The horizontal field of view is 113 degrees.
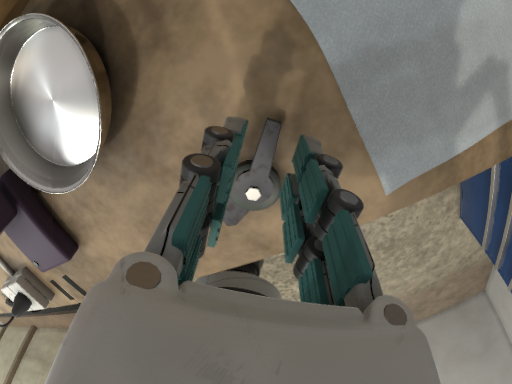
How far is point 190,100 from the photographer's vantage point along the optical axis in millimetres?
177

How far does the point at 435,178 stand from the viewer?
200 mm

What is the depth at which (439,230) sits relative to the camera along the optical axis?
1.36 meters

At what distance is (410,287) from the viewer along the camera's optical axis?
1680 millimetres

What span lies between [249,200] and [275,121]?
0.07 metres

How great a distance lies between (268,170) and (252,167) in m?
0.01

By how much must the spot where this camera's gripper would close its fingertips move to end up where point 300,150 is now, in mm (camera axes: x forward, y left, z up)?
(0, -21, 15)

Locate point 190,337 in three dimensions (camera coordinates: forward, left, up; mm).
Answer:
(40, 12, -26)

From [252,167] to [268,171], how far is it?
0.01 metres

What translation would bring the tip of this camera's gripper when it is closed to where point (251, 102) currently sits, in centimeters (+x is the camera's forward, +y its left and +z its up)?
(2.8, 0.8, 5.4)

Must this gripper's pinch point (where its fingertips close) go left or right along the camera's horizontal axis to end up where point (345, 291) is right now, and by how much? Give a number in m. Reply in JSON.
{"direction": "right", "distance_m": 0.023}

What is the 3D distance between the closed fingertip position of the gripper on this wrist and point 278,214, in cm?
8.7

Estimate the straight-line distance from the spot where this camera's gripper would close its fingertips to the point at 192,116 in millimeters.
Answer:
78

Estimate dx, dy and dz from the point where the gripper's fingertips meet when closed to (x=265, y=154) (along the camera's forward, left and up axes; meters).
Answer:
(0.036, -0.002, 0.018)

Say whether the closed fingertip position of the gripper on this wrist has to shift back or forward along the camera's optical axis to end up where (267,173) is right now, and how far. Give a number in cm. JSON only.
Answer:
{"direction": "forward", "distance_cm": 4.4}

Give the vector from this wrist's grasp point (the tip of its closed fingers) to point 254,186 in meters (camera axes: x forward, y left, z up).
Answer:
(0.051, 0.006, -0.005)

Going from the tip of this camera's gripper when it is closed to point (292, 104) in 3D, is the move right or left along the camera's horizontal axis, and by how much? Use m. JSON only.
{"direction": "right", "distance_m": 0.021}

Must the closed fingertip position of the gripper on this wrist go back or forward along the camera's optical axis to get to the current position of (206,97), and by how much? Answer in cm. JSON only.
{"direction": "forward", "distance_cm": 2.7}

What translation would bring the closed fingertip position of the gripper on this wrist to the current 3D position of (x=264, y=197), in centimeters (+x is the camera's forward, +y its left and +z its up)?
(5.6, -0.2, -1.4)

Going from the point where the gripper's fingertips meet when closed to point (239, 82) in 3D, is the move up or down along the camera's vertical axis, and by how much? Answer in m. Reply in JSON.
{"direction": "up", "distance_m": 0.067}
